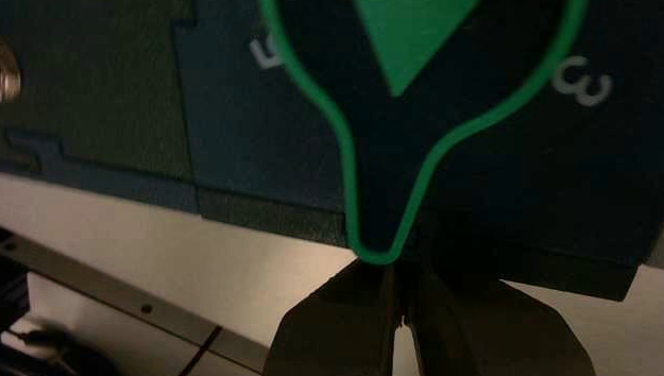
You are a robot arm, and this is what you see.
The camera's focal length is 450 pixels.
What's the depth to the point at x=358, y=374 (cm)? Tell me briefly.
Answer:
The distance from the camera to the point at x=358, y=374 is 7.1 cm.
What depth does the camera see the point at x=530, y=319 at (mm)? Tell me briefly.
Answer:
Along the camera's viewing axis, the point at x=530, y=319 is 78 mm out.
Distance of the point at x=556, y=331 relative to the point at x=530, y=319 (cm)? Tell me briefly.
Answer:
The estimated distance from the point at x=556, y=331 to the point at x=530, y=319 is 0.6 cm.
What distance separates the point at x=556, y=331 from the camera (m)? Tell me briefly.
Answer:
From where the picture was taken, the point at x=556, y=331 is about 0.073 m away.
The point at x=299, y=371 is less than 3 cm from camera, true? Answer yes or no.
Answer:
No
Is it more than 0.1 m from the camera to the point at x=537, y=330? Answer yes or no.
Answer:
No
